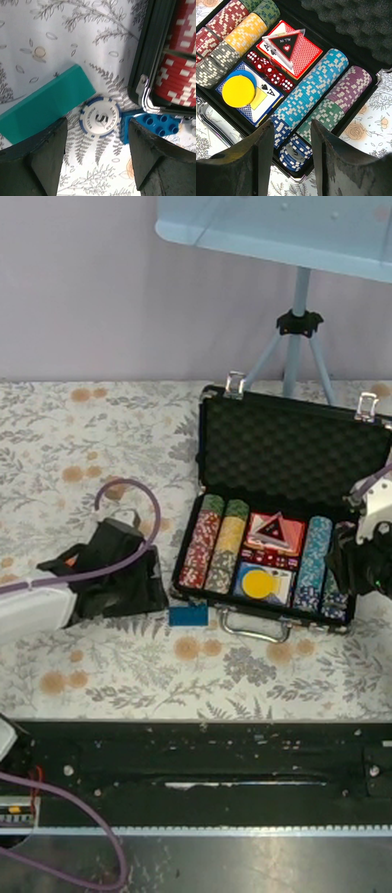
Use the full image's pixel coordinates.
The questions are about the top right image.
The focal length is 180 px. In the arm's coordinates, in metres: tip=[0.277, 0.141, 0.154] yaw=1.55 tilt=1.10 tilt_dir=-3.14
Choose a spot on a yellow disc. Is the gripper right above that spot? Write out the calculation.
Yellow disc: at (238, 92)
Going straight down, the gripper lands at: (297, 131)
Gap right in the picture ~ -0.088 m
Gap up in the picture ~ 0.058 m
Picture right, in the arm's axes = (cos(yaw), sin(yaw)) = (cos(1.55), sin(1.55)) = (0.021, 1.000)
Picture up, in the arm's axes = (-sin(yaw), cos(yaw)) = (-1.000, 0.021)
Move = gap right * picture right + gap up * picture up = -0.088 * (0.021, 1.000) + 0.058 * (-1.000, 0.021) = (-0.060, -0.087) m
Target = tip + move = (0.277, 0.141) + (-0.060, -0.087) = (0.217, 0.054) m
Length of the move = sqrt((-0.060)**2 + (-0.087)**2) = 0.106 m
Lined up (within 0.02 m)? 0.106 >= 0.02, so no
